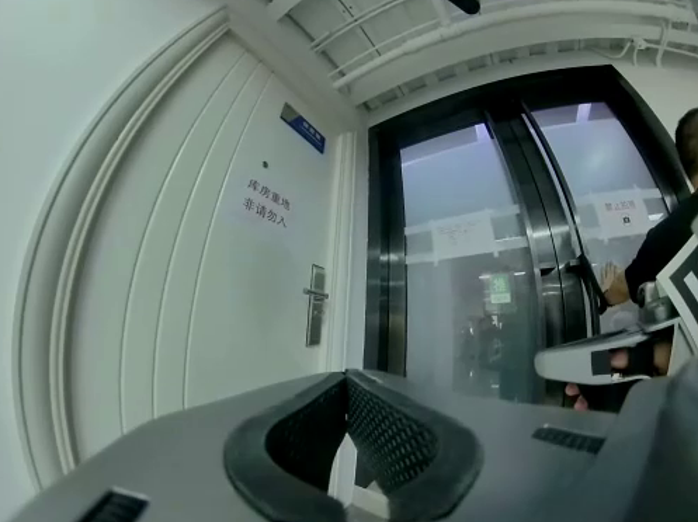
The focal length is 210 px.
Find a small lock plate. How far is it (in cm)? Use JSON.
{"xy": [315, 306], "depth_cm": 84.9}
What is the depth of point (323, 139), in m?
1.02
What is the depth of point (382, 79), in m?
1.15
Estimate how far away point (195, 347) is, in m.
0.48
